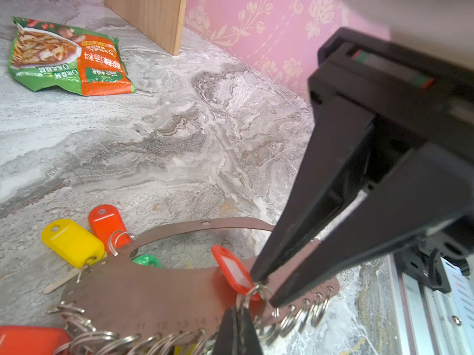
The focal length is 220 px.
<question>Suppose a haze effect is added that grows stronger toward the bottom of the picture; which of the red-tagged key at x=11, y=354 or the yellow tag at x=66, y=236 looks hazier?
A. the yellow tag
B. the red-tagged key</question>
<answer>B</answer>
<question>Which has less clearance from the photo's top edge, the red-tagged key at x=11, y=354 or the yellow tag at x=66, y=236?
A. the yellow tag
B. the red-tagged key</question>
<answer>A</answer>
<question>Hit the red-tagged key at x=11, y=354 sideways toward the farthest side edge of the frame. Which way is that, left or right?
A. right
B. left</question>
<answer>A</answer>
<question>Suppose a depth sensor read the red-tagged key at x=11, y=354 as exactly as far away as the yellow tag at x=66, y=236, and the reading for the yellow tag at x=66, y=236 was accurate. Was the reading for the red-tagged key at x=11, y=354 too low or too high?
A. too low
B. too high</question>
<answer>B</answer>
